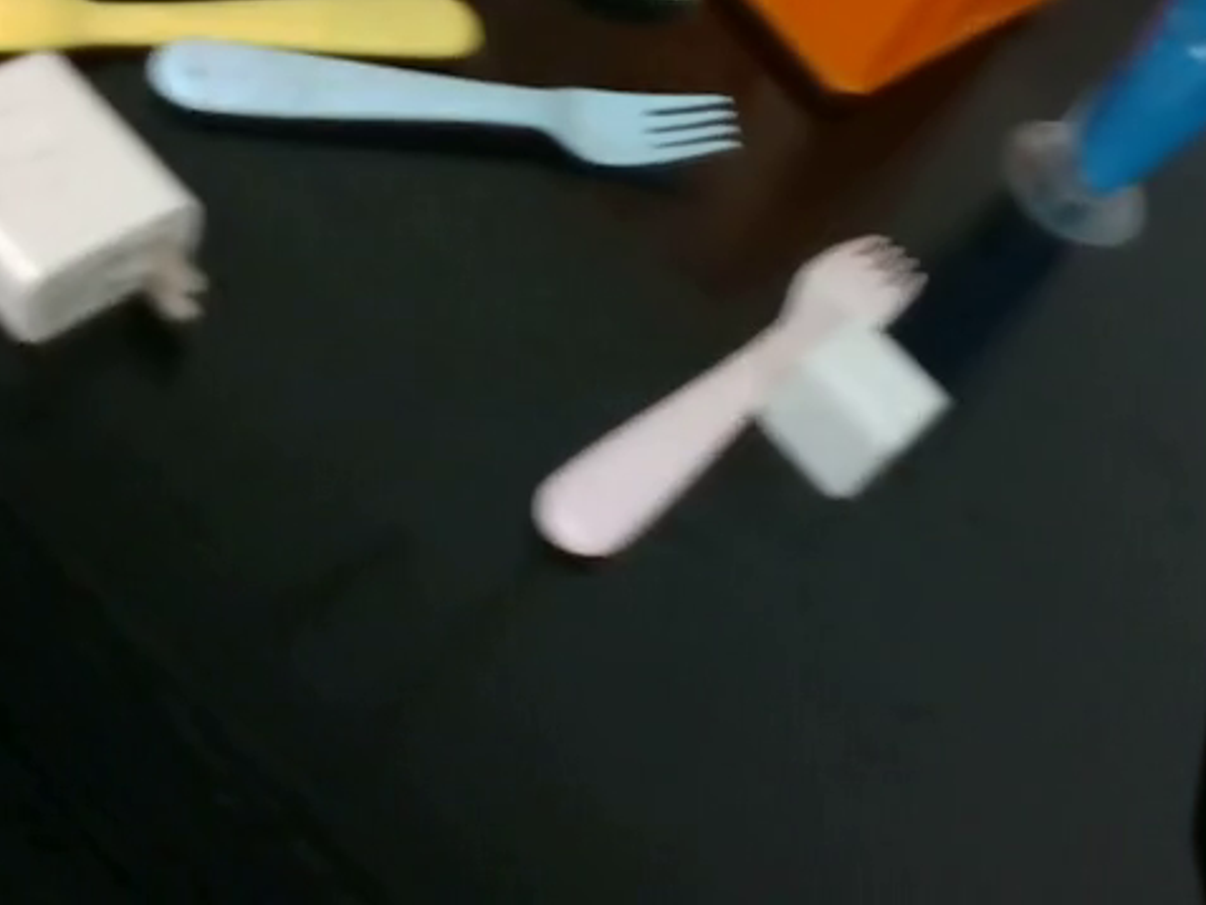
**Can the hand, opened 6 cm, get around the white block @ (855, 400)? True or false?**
true

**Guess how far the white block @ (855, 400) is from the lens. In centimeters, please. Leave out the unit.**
39.9

